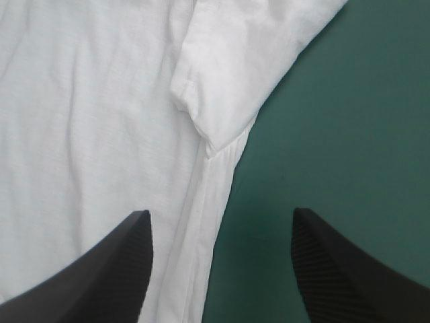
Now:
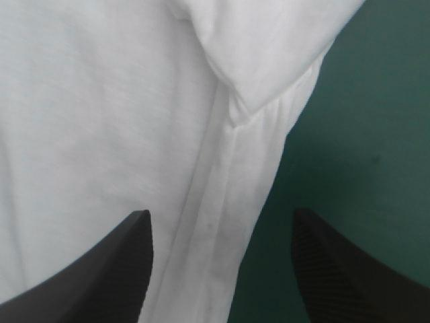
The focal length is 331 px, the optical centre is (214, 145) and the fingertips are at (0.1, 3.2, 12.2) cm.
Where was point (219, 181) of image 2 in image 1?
[202, 186]
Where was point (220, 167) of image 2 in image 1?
[202, 179]
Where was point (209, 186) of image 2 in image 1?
[196, 190]
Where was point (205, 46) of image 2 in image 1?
[194, 120]
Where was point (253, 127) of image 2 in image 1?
[218, 158]
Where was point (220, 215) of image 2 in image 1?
[203, 205]
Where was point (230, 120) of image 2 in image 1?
[206, 154]
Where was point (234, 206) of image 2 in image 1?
[210, 200]
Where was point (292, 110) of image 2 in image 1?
[237, 151]
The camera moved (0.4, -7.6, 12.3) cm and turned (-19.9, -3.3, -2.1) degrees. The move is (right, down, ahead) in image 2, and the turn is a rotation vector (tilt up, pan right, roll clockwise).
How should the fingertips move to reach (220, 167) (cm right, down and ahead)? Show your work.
Match in image 1: (202, 179)
Lens distortion: small
With the camera's turn undone = (202, 179) rotated by (19.9, 3.3, 2.1) degrees = (222, 62)
Parallax in y = 62 - 167 = -105 px
Pixels from centre = 62 - 145 = -83 px
Depth = (focal length * move down - pixels from centre * move ahead) / parallax = (331 * (-7.6) - (-83) * 12.3) / (-105) = (-2515.6 - (-1020.9)) / (-105) = -1494.7 / (-105) = 14.2 cm
Right of the camera = (x - centre x) * depth / focal length = (220 - 214) * 14.2 / 331 = 0.3 cm
Down from the camera = (y - centre y) * depth / focal length = (167 - 145) * 14.2 / 331 = 0.9 cm
From the fingertips = (right, down, depth) - fingertips = (0.3, 0.9, 14.2) - (0.1, 3.2, 12.2) = (0.2, -2.3, 2.0) cm
Would the fingertips close on that exact spot? no
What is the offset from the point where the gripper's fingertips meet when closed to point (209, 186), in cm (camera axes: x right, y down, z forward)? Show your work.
Match in image 1: (196, 190)
Lens distortion: small
With the camera's turn undone = (196, 190) rotated by (19.9, 3.3, 2.1) degrees = (216, 73)
Parallax in y = 73 - 186 = -113 px
Pixels from centre = 73 - 145 = -72 px
Depth = (focal length * move down - pixels from centre * move ahead) / parallax = (331 * (-7.6) - (-72) * 12.3) / (-113) = (-2515.6 - (-885.6)) / (-113) = -1630 / (-113) = 14.4 cm
Right of the camera = (x - centre x) * depth / focal length = (209 - 214) * 14.4 / 331 = -0.2 cm
Down from the camera = (y - centre y) * depth / focal length = (186 - 145) * 14.4 / 331 = 1.8 cm
From the fingertips = (right, down, depth) - fingertips = (-0.2, 1.8, 14.4) - (0.1, 3.2, 12.2) = (-0.3, -1.4, 2.2) cm
Would the fingertips close on that exact spot? no
